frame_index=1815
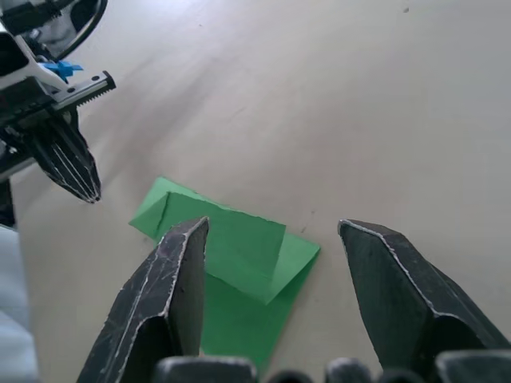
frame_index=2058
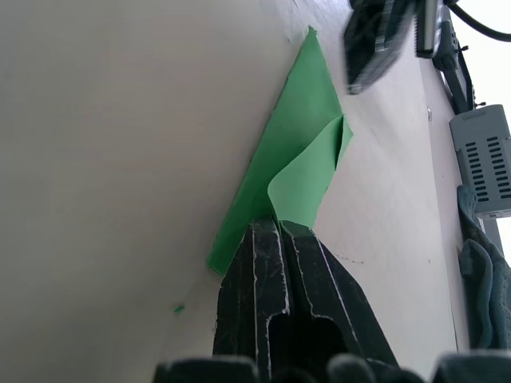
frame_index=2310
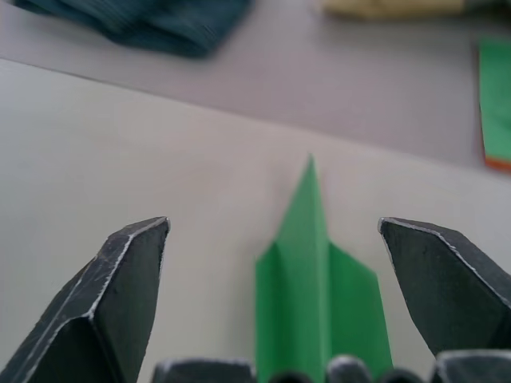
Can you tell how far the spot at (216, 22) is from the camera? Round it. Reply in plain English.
Approximately 31 centimeters.
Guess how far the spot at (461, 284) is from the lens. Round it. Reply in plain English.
Its depth is about 7 centimeters.
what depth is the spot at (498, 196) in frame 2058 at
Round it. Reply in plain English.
It's about 49 centimeters away.
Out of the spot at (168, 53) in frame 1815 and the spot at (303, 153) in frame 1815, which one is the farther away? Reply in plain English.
The spot at (168, 53) in frame 1815 is the more distant one.
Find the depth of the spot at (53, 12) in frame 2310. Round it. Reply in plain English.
Around 33 centimeters.
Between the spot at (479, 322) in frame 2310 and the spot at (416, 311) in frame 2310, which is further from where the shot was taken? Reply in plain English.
The spot at (416, 311) in frame 2310 lies farther out.
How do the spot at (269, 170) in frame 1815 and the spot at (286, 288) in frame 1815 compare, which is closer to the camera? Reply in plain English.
The spot at (286, 288) in frame 1815, by the look of it.
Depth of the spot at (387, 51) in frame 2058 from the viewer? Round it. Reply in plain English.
Roughly 15 centimeters from the viewpoint.
